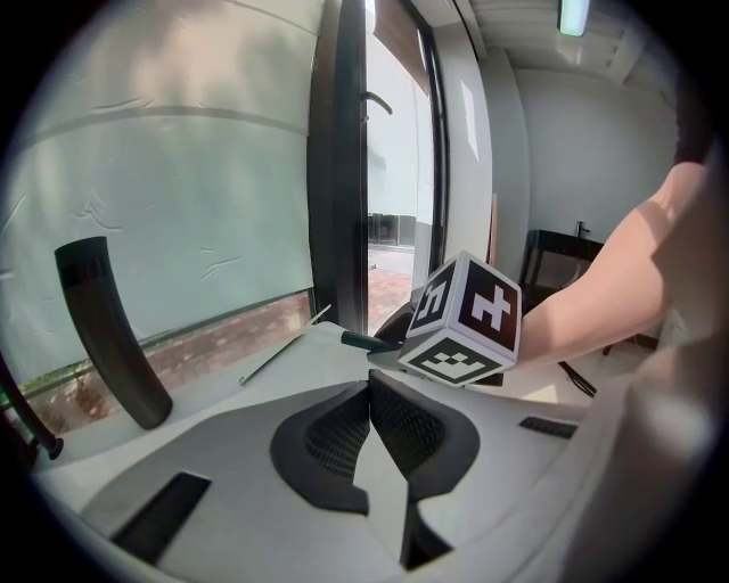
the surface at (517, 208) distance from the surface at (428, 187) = 47.2 in
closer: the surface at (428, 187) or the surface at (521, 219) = The surface at (428, 187)
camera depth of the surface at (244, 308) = 13.1 in
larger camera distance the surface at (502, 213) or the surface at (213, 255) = The surface at (502, 213)
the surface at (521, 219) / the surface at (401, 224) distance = 62.0 in
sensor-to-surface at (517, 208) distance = 51.9 in
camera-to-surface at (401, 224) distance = 30.3 in
